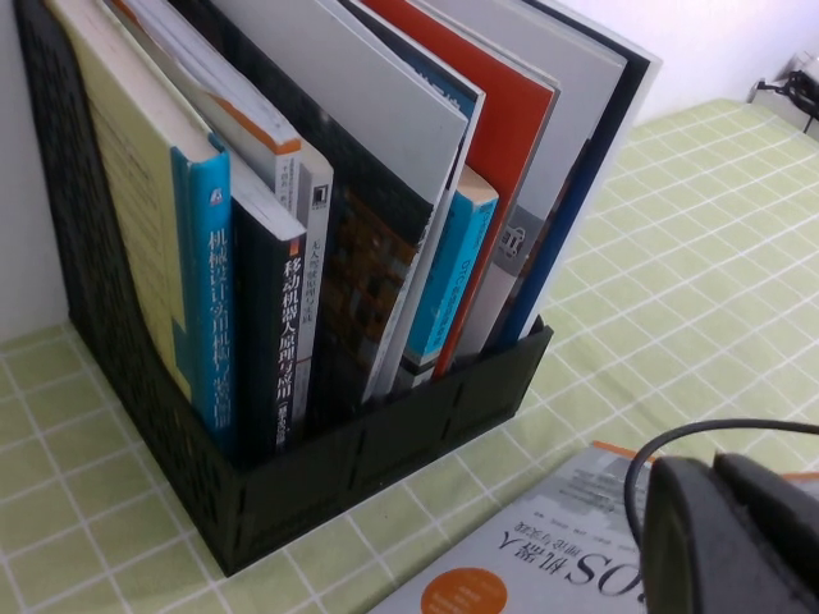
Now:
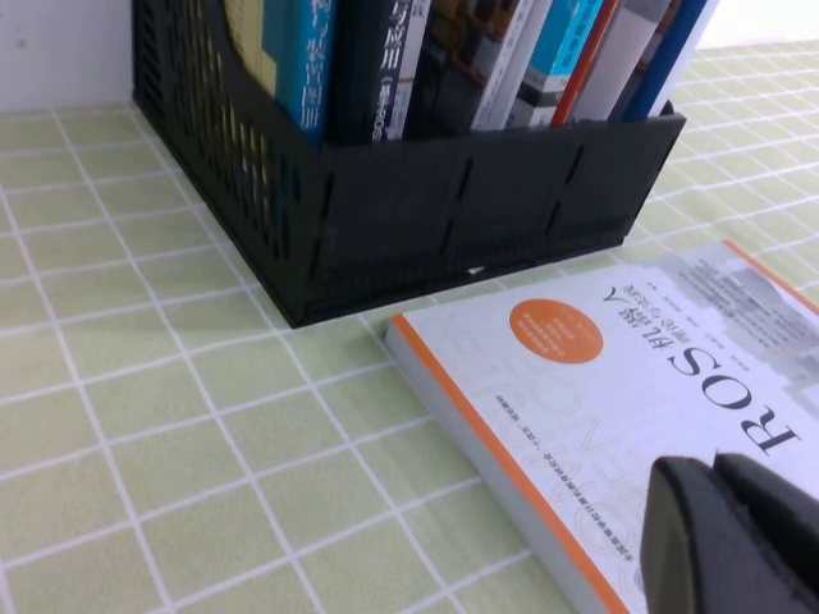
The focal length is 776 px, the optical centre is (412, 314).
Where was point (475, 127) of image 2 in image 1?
[365, 400]
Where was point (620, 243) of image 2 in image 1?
[512, 416]
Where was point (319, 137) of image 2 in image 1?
[232, 434]
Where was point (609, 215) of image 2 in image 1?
[498, 405]
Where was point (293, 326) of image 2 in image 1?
[227, 575]
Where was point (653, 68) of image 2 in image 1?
[520, 300]
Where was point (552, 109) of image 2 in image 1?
[430, 369]
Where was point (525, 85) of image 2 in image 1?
[405, 358]
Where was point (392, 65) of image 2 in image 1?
[285, 396]
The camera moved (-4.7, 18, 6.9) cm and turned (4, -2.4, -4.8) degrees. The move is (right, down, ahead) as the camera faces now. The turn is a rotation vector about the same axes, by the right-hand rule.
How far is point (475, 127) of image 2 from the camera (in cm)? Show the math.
Same point in image 1: (365, 400)
Lens distortion: small
Without the rotation = (365, 400) rotated by (-4, 2.4, 4.8) degrees = (388, 452)
Parallax in y = 452 - 127 = 325 px
Pixels from centre = 452 - 314 = 138 px
Depth = (focal length · move down - pixels from centre · move ahead) / parallax = (776 · 18 - 138 · 6.9) / 325 = (13968 - 952.2) / 325 = 13015.8 / 325 = 40.0 cm
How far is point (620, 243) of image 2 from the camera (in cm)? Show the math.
Same point in image 1: (512, 416)
Lens distortion: small
Without the rotation = (512, 416) rotated by (-4, 2.4, 4.8) degrees = (535, 482)
Parallax in y = 482 - 243 = 239 px
Pixels from centre = 482 - 314 = 168 px
Depth = (focal length · move down - pixels from centre · move ahead) / parallax = (776 · 18 - 168 · 6.9) / 239 = (13968 - 1159.2) / 239 = 12808.8 / 239 = 53.6 cm
